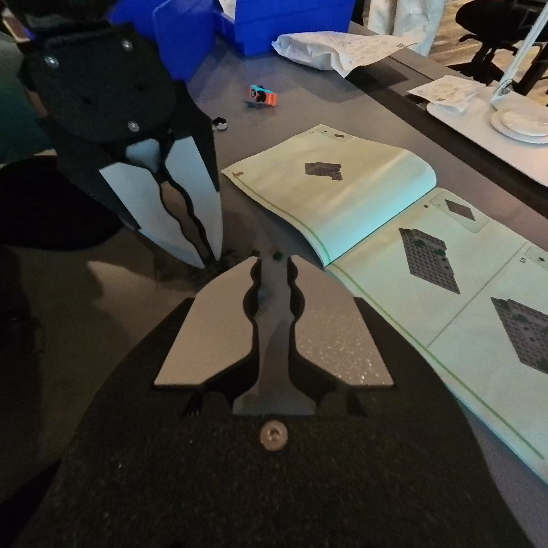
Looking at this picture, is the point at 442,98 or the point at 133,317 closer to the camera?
the point at 133,317

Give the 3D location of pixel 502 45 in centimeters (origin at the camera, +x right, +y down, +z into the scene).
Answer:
(149.4, -149.8, 150.5)

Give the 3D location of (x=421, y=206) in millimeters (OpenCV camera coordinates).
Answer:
(159, -73, 248)

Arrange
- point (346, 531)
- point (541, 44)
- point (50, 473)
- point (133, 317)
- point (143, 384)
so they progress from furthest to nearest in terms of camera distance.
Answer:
point (541, 44)
point (133, 317)
point (50, 473)
point (143, 384)
point (346, 531)

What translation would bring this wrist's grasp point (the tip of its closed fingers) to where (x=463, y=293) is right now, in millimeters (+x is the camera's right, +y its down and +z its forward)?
(162, 25, 53)

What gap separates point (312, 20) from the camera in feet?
1.592

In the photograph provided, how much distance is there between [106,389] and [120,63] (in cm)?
17.6

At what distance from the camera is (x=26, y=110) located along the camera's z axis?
179mm

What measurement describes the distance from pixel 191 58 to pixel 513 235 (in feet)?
1.881

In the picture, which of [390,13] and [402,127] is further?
[390,13]

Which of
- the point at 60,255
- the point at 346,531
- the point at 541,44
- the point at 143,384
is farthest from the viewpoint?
the point at 541,44

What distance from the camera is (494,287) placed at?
0.652ft

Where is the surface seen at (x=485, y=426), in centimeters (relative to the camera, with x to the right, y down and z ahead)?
(13.9, 10.0, 15.1)

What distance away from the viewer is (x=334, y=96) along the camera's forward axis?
0.392 metres

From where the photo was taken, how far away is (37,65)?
0.120 meters

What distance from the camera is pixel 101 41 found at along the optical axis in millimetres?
128

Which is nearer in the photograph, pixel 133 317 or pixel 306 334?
pixel 306 334

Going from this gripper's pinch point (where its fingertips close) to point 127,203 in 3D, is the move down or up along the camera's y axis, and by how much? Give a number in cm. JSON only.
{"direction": "up", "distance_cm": 3.9}

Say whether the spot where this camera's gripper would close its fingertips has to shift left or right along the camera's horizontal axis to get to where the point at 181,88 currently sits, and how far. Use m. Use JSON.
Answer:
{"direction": "left", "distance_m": 0.062}

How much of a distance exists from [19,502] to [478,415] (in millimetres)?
278

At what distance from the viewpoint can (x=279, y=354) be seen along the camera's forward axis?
0.582ft

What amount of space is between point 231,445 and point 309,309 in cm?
5.2

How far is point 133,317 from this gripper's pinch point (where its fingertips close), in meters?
0.139

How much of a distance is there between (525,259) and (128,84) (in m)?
0.344

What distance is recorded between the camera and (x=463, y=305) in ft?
0.627

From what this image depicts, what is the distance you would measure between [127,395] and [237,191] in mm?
252

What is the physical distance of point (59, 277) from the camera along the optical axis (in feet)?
0.718
